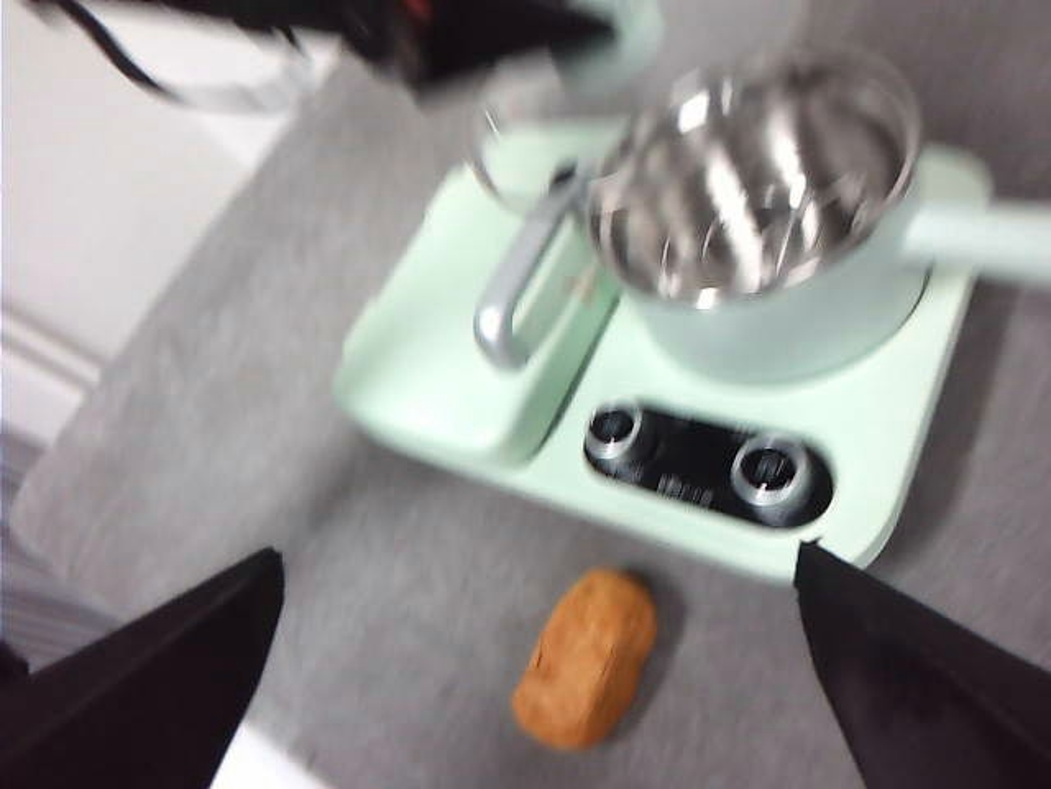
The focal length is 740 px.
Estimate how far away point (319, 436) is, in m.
0.62
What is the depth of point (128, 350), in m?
0.84
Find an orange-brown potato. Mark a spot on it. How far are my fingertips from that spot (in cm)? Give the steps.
Where the fingertips would meet: pixel (544, 570), depth: about 12.3 cm
Orange-brown potato: pixel (575, 691), depth: about 36.2 cm
Forward = object depth - fingertip depth = 36.2 - 12.3 = 23.9 cm
Right of the fingertips: about 1.7 cm
Down from the fingertips: about 11.6 cm
Total distance = sqrt(forward^2 + right^2 + down^2) = sqrt(23.9^2 + 1.7^2 + 11.6^2) = 26.6 cm
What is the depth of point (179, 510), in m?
0.65
